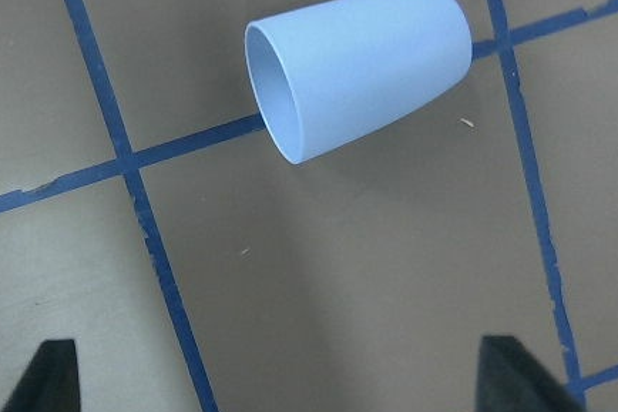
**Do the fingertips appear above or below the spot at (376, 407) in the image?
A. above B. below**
A

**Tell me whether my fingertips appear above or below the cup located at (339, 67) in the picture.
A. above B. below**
B

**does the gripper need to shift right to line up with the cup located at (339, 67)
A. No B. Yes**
B

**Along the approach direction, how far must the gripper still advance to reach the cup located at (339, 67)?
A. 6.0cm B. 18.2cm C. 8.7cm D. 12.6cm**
B

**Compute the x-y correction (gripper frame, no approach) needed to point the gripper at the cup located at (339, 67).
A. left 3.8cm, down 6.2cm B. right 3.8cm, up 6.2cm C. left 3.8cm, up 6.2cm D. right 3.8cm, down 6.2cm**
B

